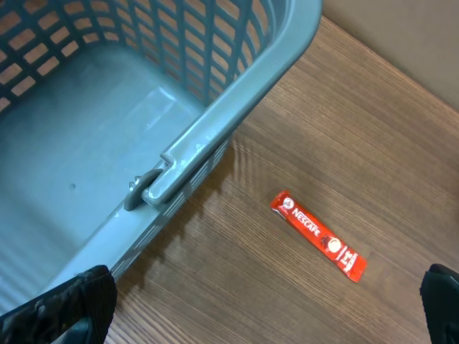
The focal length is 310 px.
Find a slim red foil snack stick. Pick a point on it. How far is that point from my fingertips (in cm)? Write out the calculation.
Where the fingertips would meet: pixel (266, 282), depth ~ 9.5 cm
Slim red foil snack stick: pixel (351, 263), depth ~ 42.0 cm
Ahead = object depth - fingertip depth = 42.0 - 9.5 = 32.5 cm
Right of the fingertips ~ 11.1 cm
Down from the fingertips ~ 8.9 cm
Distance = sqrt(ahead**2 + right**2 + down**2) = sqrt(32.5**2 + 11.1**2 + 8.9**2) = 35.5 cm
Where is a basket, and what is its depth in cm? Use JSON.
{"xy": [115, 85], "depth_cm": 41.6}
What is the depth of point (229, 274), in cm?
39.9
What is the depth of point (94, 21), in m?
0.38
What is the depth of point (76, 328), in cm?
8.1
